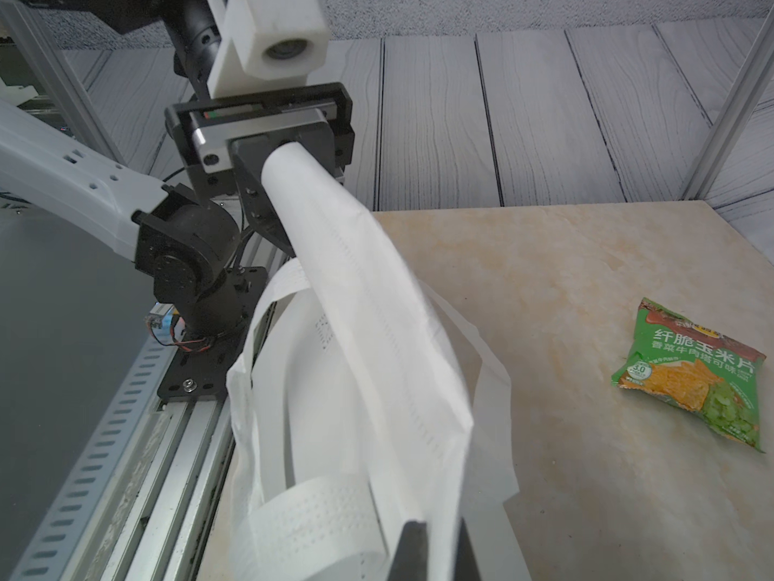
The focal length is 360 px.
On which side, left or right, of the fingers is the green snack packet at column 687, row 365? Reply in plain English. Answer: In the photo, the green snack packet at column 687, row 365 is found to the right of the gripper.
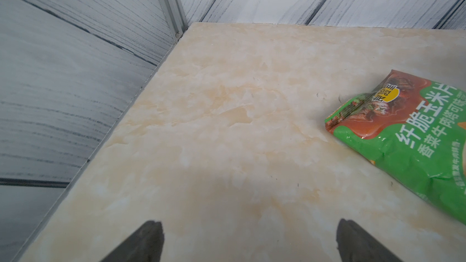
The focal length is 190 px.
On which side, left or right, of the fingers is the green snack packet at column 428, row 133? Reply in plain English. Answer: In the photo, the green snack packet at column 428, row 133 is found to the right of the gripper.
